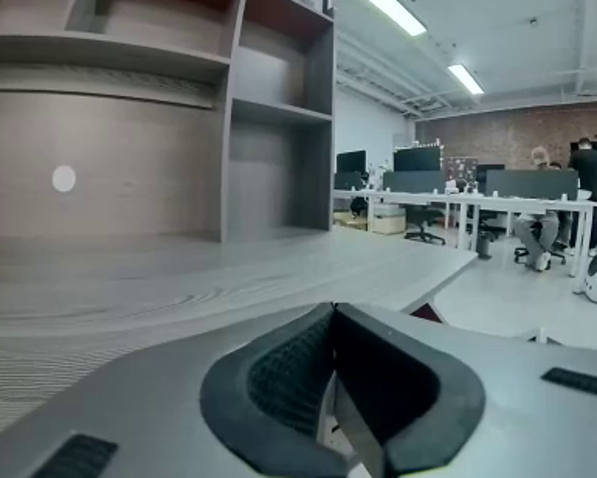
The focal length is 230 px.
**For this photo, is the brick wall at pixel [518, 126] or point [357, 275] closer to the camera?**
Point [357, 275], by the look of it.

**For this photo, is point [431, 129] or point [238, 250] closer to the camera?**
Point [238, 250], by the look of it.

**For this photo, is point [506, 228] or point [450, 22] closer to the camera?**
Point [450, 22], by the look of it.

**How far is it from point [506, 228] over to the brick wall at pixel [518, 126]?**
Approximately 218.4 cm.

**What distance is point [230, 247] from the camera at?**
Roughly 41.7 cm from the viewpoint.

**What is the depth value of point [220, 59]?**
35.4 cm or so.

